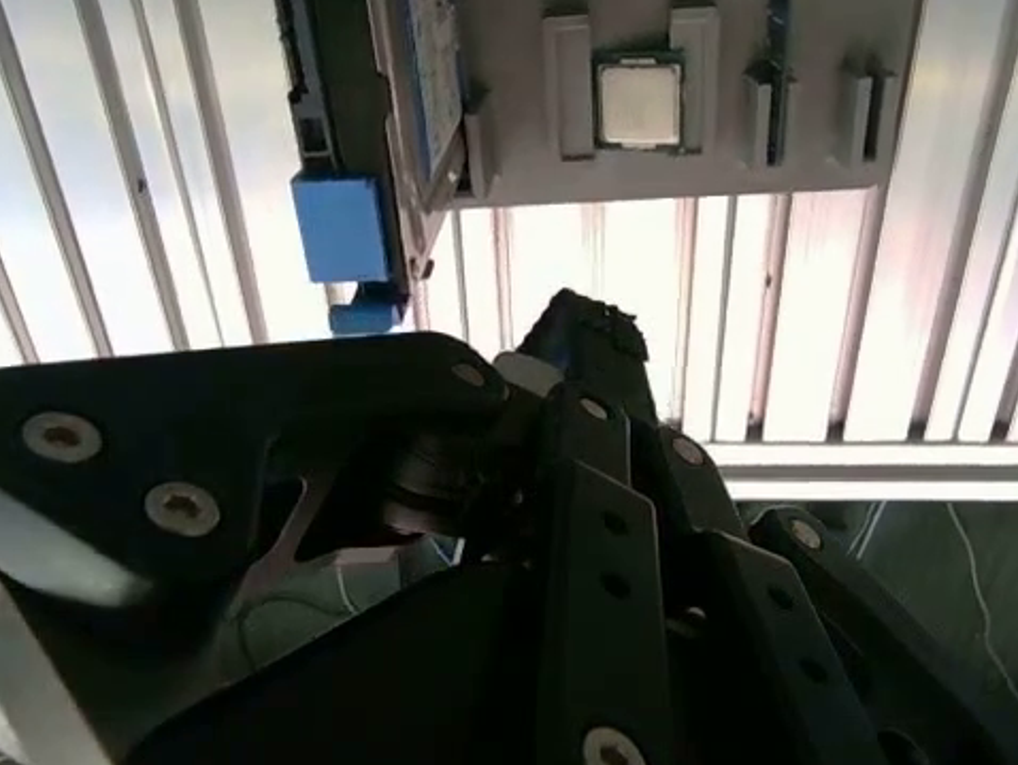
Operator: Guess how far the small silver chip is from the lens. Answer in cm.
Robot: around 32.2 centimeters
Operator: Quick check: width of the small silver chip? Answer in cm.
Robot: around 3.1 centimeters
